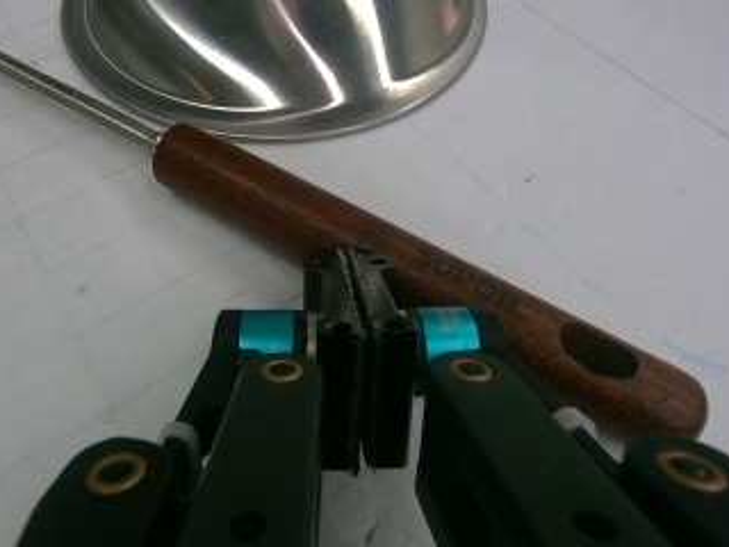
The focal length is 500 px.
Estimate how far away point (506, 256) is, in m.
0.12
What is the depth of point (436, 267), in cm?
9.2
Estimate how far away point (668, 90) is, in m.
0.15
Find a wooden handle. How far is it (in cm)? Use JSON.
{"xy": [415, 274], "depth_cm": 9.2}
